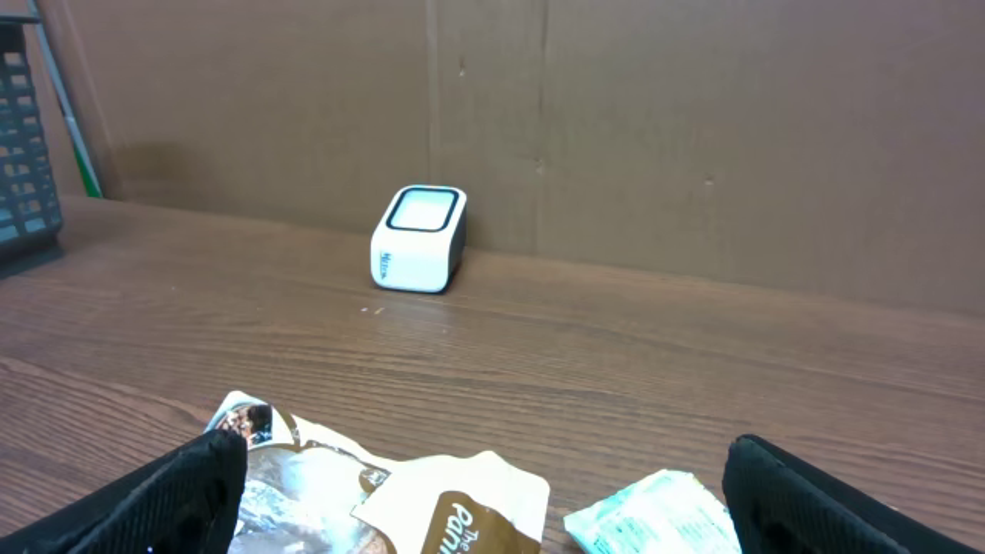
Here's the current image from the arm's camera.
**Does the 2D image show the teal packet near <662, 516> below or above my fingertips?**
Below

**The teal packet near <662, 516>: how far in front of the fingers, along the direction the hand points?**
11 centimeters

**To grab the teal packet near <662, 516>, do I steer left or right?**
Right

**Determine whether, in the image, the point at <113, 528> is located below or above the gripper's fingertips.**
Below

